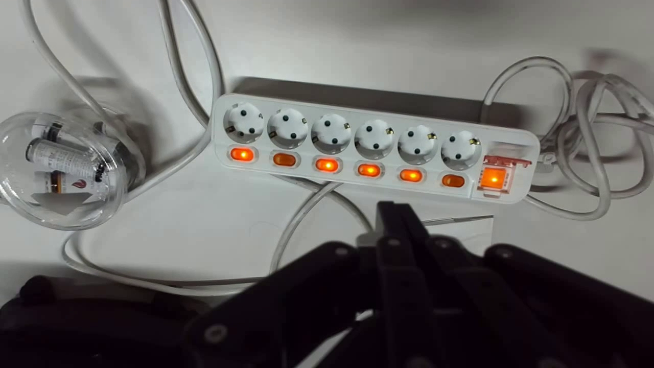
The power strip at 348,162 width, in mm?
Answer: around 73 millimeters
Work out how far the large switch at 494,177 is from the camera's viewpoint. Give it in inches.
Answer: around 14.6 inches
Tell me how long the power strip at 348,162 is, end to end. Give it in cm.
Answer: around 31.4 centimeters
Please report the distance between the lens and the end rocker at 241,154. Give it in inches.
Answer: around 14.5 inches
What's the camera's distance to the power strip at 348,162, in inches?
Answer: around 14.5 inches
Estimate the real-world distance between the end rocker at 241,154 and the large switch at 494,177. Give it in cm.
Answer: around 25.1 centimeters
